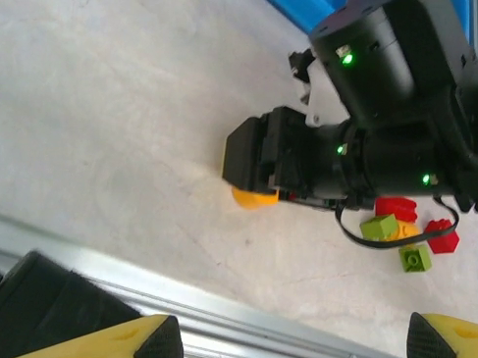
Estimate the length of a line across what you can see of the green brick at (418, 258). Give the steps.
Actual size ≈ 3.7 cm
Edges: (401, 260), (429, 257)
Apparent size = √((429 − 401)² + (260 − 257)²) = 28 px
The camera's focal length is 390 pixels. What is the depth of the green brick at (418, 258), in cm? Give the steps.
Distance from the camera = focal length × actual size ÷ apparent size = 390 × 3.7 ÷ 28 = 51.5 cm
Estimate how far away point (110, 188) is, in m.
0.293
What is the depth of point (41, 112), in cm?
27.3
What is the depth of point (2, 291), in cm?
13.2
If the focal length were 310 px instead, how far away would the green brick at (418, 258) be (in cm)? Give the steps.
Distance from the camera = focal length × actual size ÷ apparent size = 310 × 3.7 ÷ 28 = 41.0 cm
